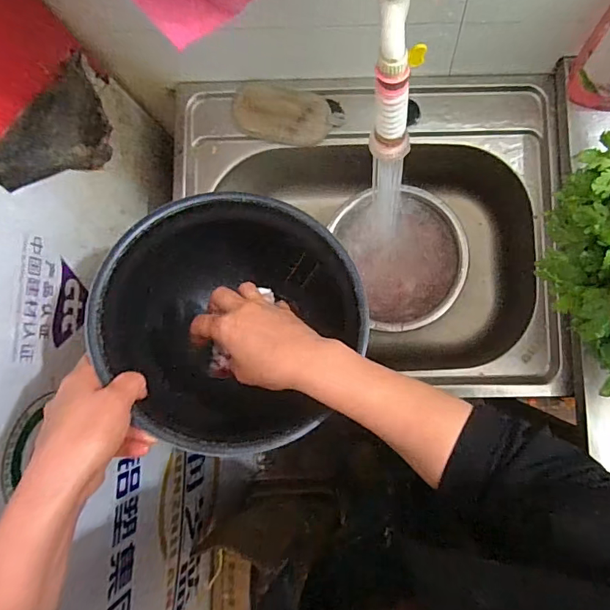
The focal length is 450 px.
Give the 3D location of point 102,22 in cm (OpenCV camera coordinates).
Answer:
(-21.7, -31.6, 53.9)

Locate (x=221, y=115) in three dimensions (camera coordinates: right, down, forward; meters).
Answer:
(-0.104, -0.256, 0.626)

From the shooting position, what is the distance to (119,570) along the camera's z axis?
2.155 feet

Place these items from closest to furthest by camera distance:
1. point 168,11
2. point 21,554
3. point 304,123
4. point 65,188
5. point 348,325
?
1. point 21,554
2. point 168,11
3. point 348,325
4. point 65,188
5. point 304,123

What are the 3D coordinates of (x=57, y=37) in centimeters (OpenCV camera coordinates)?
(-24.4, -27.5, 50.3)

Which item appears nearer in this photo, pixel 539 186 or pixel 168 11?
pixel 168 11

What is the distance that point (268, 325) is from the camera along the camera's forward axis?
38.7 centimetres

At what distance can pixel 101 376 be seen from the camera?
0.378m

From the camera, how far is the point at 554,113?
54.1cm

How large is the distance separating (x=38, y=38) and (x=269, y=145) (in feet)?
0.838

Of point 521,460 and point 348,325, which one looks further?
point 348,325

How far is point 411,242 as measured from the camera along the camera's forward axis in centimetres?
64.9

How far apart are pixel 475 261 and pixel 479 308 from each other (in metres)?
0.077

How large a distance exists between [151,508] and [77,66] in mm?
593

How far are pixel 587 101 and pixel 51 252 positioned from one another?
618 mm

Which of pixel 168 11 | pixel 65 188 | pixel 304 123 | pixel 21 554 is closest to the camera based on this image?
pixel 21 554

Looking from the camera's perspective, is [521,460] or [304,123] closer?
[521,460]

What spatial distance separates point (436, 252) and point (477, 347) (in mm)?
187

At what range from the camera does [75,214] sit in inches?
21.32

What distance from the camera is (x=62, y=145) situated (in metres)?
0.515

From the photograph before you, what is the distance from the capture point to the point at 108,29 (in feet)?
1.790

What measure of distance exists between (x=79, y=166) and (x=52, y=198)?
58 millimetres

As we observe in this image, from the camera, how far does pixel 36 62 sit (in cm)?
47.2
